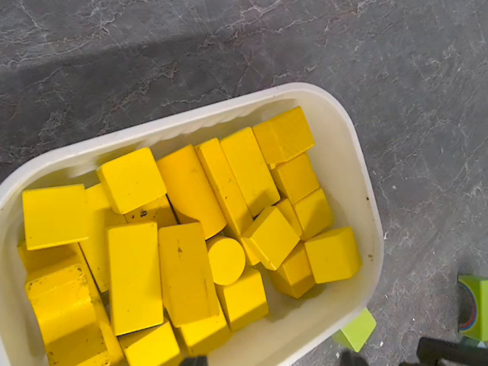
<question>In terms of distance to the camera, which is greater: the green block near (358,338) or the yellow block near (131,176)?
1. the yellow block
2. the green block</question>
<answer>2.</answer>
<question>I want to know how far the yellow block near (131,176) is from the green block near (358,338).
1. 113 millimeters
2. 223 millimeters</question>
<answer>2.</answer>
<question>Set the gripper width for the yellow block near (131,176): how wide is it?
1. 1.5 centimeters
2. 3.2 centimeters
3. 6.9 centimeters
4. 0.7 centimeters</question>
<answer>2.</answer>
